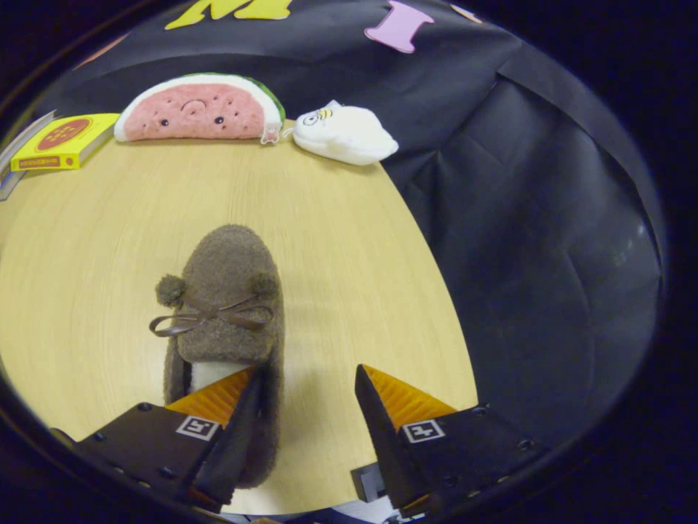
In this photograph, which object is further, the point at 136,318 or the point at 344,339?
the point at 344,339

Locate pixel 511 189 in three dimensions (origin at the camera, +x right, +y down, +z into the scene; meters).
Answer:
(0.516, -0.257, 0.562)

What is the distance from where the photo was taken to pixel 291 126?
0.427m

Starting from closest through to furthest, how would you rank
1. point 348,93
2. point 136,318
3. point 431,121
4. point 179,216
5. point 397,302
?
point 136,318
point 179,216
point 397,302
point 348,93
point 431,121

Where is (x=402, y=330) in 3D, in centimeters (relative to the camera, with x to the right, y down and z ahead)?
(7.0, 10.0, 28.4)

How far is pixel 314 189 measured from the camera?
1.158ft

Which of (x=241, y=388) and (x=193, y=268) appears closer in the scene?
(x=241, y=388)

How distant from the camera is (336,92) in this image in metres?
0.511

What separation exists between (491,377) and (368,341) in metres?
0.608

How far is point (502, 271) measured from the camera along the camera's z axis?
0.599 meters

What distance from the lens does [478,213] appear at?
66.3cm

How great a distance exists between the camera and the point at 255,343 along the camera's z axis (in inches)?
4.89

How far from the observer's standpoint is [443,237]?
2.539ft

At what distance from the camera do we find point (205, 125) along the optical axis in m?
0.258

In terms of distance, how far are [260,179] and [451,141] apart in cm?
74.1

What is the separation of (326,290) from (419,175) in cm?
77.4

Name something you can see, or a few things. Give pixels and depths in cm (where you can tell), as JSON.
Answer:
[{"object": "small white plush toy", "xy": [349, 135], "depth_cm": 34.8}, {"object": "yellow book", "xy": [62, 142]}, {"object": "watermelon plush toy", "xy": [196, 109], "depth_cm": 22.3}, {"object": "pale wooden table", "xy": [91, 291]}, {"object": "fuzzy brown slipper", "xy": [225, 306], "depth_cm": 12.9}]

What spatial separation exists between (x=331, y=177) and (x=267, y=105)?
196 mm
